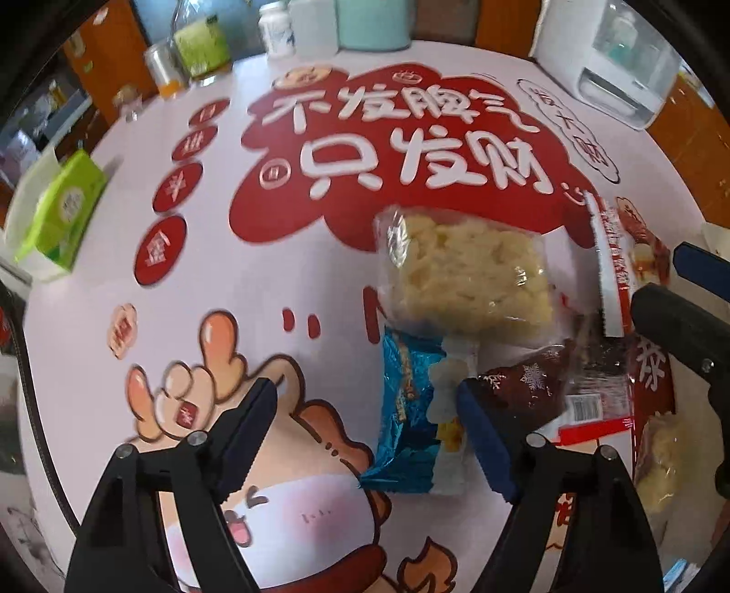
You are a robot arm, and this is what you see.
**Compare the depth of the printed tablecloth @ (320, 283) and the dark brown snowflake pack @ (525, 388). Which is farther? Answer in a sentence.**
In this photo, of the printed tablecloth @ (320, 283) and the dark brown snowflake pack @ (525, 388), the more distant one is the printed tablecloth.

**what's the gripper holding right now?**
nothing

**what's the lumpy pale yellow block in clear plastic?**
It's a clear-wrapped snack.

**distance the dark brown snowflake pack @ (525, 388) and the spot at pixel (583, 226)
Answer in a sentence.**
The dark brown snowflake pack @ (525, 388) and the spot at pixel (583, 226) are 15.1 cm apart.

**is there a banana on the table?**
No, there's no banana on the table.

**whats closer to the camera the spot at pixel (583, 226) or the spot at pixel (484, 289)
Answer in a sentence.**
Of the spot at pixel (583, 226) and the spot at pixel (484, 289), the lower depth value goes to the spot at pixel (484, 289).

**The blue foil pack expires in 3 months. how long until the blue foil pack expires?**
The blue foil pack expires in 3 months.

